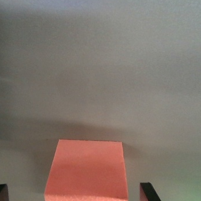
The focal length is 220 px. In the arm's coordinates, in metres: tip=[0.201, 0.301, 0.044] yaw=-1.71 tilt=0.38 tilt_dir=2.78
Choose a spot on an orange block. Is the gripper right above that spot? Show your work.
Orange block: pixel (87, 187)
Going straight down, the gripper lands at: (74, 186)
Error right in the picture ≈ 0.009 m
Error up in the picture ≈ 0.005 m
Picture right, in the arm's axes = (cos(yaw), sin(yaw)) = (cos(-1.71), sin(-1.71)) = (-0.139, -0.990)
Picture up, in the arm's axes = (-sin(yaw), cos(yaw)) = (0.990, -0.139)
Move = error right × picture right + error up × picture up = 0.009 × (-0.139, -0.990) + 0.005 × (0.990, -0.139) = (0.004, -0.010) m
Goal = tip + move = (0.201, 0.301) + (0.004, -0.010) = (0.205, 0.291) m
Length of the move = √(0.004² + (-0.010)²) = 0.011 m
Lined up (within 0.02 m)? 0.011 < 0.02, so yes
